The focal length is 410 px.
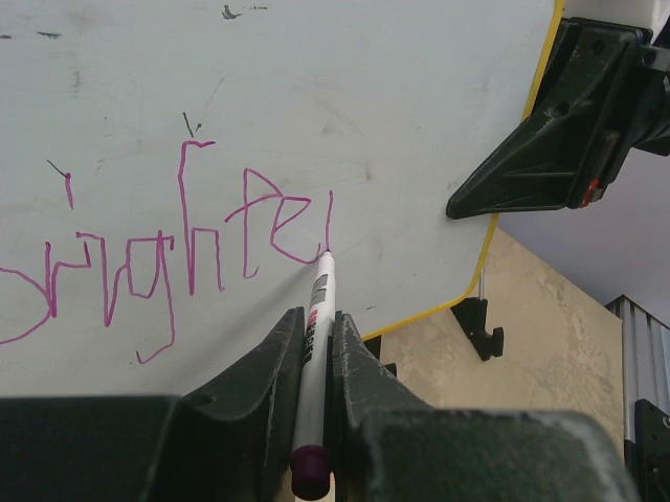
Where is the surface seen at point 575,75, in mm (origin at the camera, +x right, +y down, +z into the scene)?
(125, -96, 216)

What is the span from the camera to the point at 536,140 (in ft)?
0.749

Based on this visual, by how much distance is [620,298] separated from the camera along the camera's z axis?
646mm

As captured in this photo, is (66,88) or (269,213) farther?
(269,213)

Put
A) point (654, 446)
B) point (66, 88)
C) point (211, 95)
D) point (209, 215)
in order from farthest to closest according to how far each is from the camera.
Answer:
1. point (654, 446)
2. point (209, 215)
3. point (211, 95)
4. point (66, 88)

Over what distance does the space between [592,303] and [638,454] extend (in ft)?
0.732

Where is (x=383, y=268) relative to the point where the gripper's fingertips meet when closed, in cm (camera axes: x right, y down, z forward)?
(3.2, -1.6, 9.0)

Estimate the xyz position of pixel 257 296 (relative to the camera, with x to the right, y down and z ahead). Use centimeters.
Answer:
(-4.1, 2.1, 19.9)

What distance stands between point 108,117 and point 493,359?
1.427ft

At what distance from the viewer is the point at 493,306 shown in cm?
50.8

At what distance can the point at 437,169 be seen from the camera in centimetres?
21.9

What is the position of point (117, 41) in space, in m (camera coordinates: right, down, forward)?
(-0.068, -0.064, 0.121)

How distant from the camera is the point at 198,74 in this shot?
5.37 inches

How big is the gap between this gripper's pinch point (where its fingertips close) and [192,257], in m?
0.063

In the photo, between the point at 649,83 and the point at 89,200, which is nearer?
the point at 89,200

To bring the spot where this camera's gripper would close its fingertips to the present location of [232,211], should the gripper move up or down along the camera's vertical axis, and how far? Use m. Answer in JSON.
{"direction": "up", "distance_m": 0.042}

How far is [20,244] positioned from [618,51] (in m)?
0.276

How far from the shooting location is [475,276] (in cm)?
29.8

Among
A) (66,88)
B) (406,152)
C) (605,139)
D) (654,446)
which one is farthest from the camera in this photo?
(654,446)

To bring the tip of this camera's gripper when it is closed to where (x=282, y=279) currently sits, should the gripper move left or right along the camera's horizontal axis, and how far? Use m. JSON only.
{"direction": "left", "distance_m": 0.021}

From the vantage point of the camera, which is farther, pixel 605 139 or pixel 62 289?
pixel 605 139

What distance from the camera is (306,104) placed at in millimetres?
160

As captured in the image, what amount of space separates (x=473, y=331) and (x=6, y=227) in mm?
417

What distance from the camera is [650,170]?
0.540 m

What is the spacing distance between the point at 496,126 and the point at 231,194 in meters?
0.151

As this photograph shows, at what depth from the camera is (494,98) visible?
213 millimetres

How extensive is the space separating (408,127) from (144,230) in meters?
0.125
